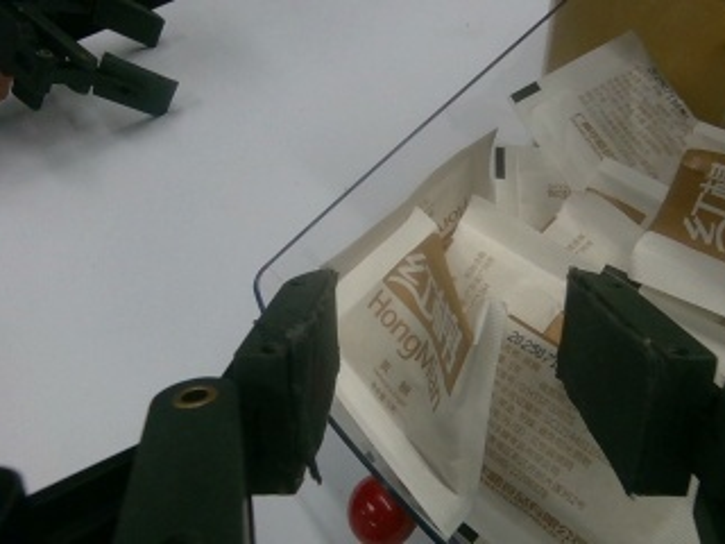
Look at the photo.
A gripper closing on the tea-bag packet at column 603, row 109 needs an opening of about 0.045 m.
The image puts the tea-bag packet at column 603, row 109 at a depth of 0.154 m.
